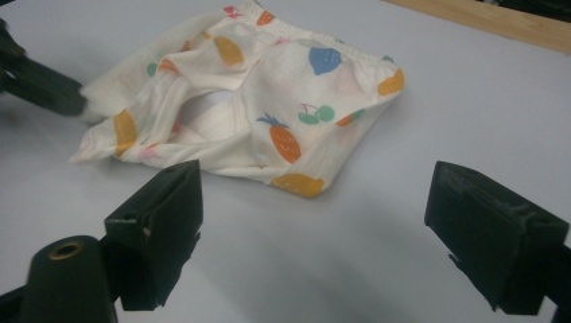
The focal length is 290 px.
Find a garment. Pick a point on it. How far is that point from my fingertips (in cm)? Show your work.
Where the fingertips would meet: at (308, 178), depth ≈ 11.2 cm
Garment: at (311, 89), depth ≈ 23.6 cm
Ahead = object depth - fingertip depth = 23.6 - 11.2 = 12.4 cm
Right of the fingertips ≈ 1.3 cm
Down from the fingertips ≈ -6.4 cm
Total distance = √(ahead² + right² + down²) = √(12.4² + 1.3² + (-6.4)²) = 14.0 cm
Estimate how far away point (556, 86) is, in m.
0.238
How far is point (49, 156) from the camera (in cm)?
23.1
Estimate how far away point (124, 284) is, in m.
0.065
